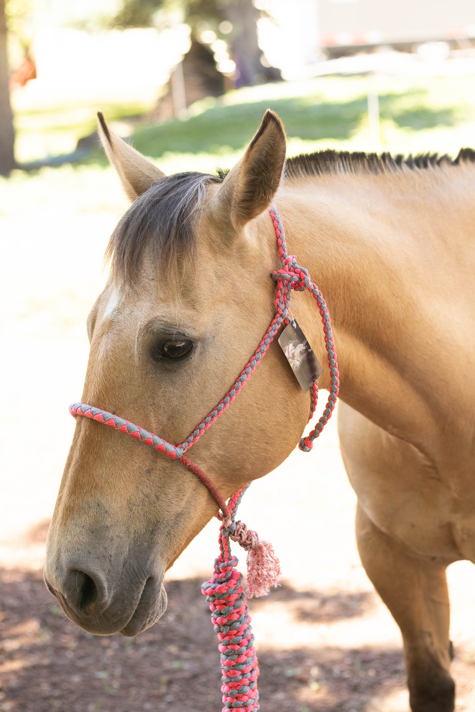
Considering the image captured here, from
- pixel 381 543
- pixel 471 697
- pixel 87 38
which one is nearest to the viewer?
pixel 381 543

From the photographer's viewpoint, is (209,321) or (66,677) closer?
(209,321)

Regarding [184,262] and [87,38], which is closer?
[184,262]

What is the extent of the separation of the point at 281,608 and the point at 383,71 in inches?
714

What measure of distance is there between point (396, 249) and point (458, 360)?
337mm

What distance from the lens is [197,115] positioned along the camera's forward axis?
17.5m

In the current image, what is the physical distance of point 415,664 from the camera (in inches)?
100

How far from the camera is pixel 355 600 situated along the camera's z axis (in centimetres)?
367

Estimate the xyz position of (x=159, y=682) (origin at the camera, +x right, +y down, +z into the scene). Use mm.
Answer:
(-357, 1506, 3262)

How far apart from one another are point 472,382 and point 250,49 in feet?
76.3

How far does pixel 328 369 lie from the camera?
1.77 metres

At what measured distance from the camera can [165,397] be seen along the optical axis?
60.7 inches

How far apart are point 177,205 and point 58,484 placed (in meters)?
3.66

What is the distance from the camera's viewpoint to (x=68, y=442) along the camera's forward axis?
5.59 m

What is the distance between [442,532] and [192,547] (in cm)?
236

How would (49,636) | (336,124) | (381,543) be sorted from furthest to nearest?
(336,124)
(49,636)
(381,543)

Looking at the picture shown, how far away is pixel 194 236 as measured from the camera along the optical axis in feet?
5.14

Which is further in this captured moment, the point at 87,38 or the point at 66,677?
the point at 87,38

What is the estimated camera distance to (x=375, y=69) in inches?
767

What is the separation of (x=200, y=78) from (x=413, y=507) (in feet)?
76.1

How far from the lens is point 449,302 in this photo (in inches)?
74.7

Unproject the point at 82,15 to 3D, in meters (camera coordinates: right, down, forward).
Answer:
(-6.01, -13.18, 27.42)

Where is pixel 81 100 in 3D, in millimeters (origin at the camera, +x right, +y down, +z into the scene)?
(-6226, -10239, 28297)
